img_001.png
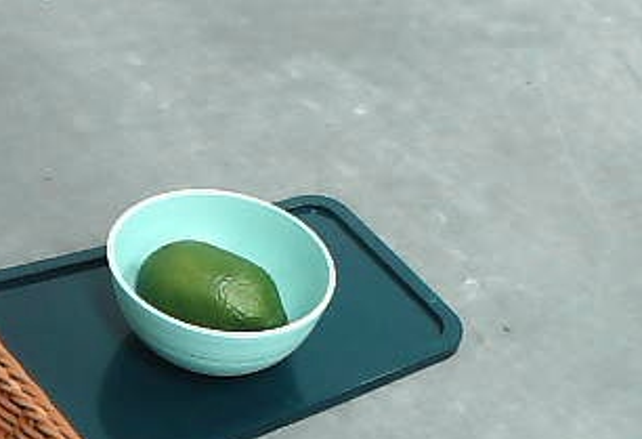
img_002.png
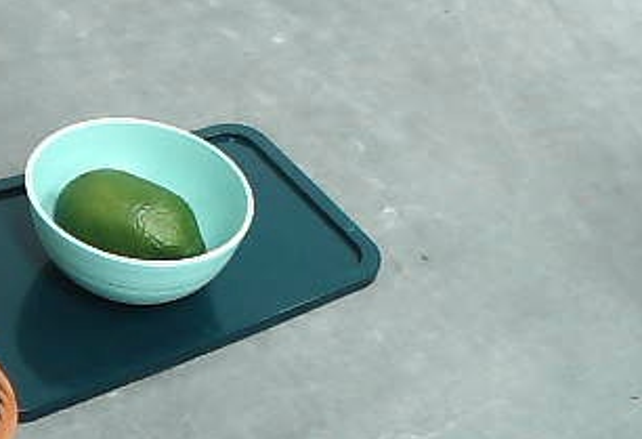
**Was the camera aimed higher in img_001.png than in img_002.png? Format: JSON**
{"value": "yes"}

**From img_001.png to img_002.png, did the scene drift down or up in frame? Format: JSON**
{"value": "up"}

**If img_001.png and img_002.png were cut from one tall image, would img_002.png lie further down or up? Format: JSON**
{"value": "down"}

